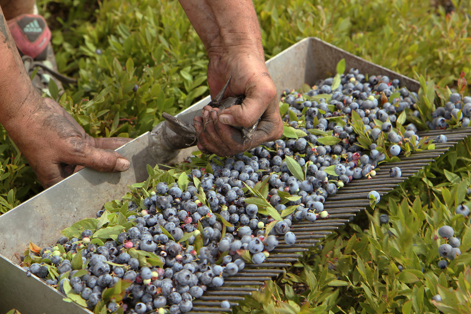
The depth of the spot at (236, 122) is 0.486 metres.
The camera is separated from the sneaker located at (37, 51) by 0.734 metres.
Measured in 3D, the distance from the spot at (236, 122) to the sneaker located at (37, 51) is 0.390 metres.
